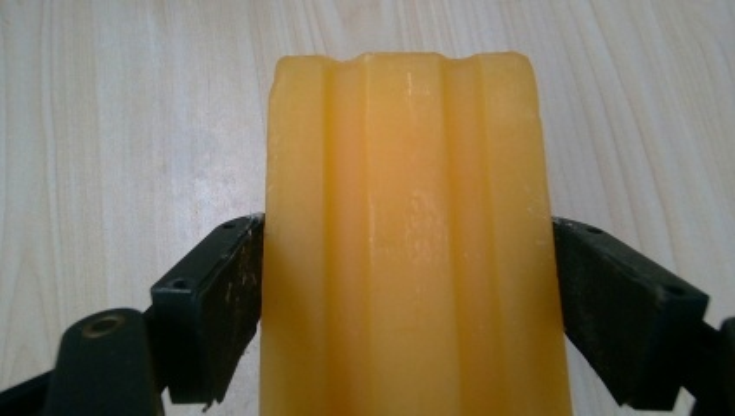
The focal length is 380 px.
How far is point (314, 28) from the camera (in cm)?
19.8
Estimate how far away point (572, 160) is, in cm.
18.3
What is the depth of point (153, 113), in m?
0.190
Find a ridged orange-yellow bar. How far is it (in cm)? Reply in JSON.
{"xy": [411, 311], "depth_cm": 8.9}
